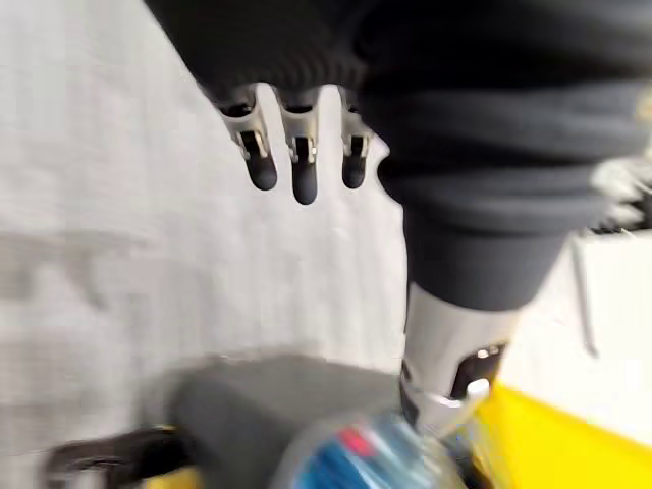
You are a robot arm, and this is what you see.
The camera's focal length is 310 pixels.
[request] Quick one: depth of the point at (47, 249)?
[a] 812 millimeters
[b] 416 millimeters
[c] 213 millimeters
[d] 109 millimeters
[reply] b
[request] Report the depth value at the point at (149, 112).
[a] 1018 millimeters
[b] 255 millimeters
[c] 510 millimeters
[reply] c
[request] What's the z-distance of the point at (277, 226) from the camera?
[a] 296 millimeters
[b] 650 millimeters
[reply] b
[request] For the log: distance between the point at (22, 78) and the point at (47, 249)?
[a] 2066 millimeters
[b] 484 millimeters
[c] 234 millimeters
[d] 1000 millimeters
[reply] c
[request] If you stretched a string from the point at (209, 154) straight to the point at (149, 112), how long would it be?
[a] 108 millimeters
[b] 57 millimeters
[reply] a
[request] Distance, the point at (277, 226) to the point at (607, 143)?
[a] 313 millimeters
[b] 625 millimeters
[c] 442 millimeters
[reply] b
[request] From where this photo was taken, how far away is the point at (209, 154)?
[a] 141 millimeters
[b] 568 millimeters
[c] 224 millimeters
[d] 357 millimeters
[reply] b
